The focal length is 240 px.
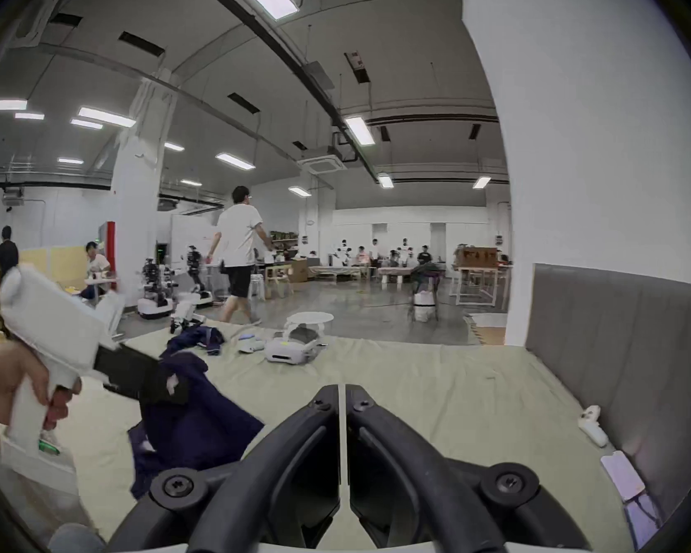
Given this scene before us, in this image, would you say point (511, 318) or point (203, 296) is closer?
point (511, 318)

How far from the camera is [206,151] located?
19.457 feet

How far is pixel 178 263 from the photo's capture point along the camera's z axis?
3927 millimetres

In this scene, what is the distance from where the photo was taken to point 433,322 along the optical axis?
3.027 meters

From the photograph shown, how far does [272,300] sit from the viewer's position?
4.578 metres

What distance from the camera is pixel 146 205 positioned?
3.229 metres

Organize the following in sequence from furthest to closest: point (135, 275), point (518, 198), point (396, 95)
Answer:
point (396, 95) → point (135, 275) → point (518, 198)

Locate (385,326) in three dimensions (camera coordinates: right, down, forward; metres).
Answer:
(0.506, 0.635, 2.932)

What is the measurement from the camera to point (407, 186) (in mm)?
7448

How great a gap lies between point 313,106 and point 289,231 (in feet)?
14.259

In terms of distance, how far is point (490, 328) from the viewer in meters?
2.481

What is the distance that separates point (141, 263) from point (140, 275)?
23.4 centimetres

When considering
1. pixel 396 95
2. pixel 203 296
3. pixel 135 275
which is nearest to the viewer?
pixel 135 275

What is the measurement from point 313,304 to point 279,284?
1.302 metres

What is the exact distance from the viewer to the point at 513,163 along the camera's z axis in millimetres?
1094

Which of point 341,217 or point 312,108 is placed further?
point 341,217

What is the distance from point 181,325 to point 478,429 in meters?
1.397

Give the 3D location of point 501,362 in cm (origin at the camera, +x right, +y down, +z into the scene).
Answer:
(59.9, 32.5, 73.5)

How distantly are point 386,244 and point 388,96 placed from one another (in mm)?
4431

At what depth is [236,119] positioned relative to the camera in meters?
5.368

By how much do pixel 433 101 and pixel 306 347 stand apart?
6.375 metres

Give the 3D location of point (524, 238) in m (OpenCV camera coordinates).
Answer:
(0.994, -0.221, 1.055)

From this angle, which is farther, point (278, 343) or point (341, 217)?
point (341, 217)
